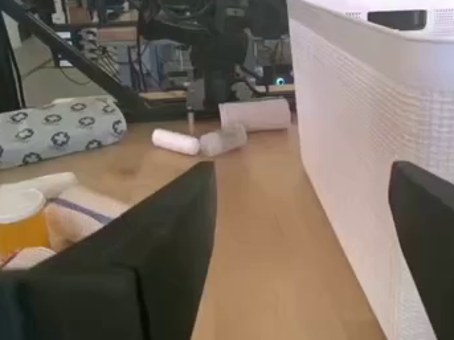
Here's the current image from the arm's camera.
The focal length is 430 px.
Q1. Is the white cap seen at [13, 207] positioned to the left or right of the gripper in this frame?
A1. left

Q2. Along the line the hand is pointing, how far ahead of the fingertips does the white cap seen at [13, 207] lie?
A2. 0.21 m

